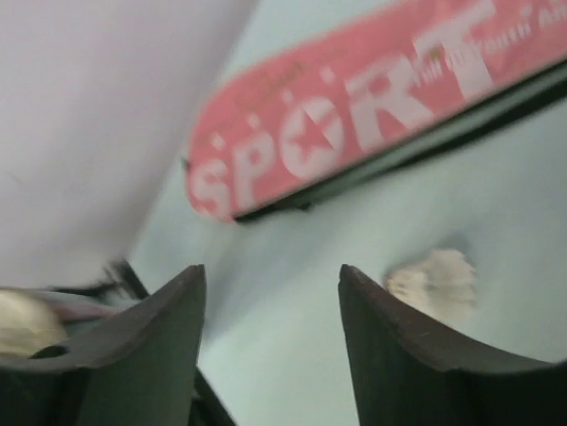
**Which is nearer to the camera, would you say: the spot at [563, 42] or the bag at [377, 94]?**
the spot at [563, 42]

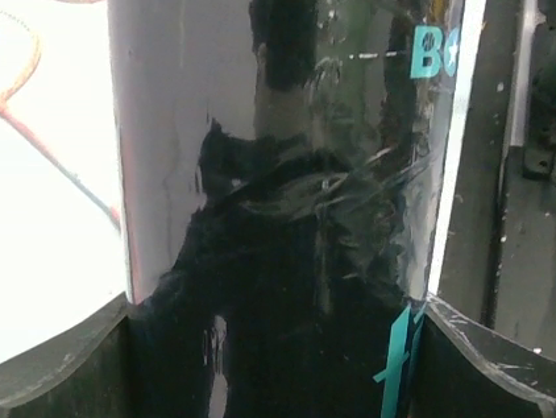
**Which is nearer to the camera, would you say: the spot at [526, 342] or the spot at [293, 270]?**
the spot at [293, 270]

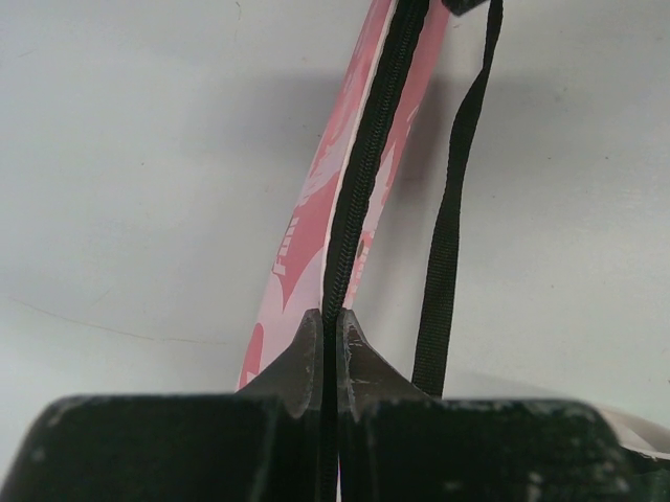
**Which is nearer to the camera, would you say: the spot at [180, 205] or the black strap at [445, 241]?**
the black strap at [445, 241]

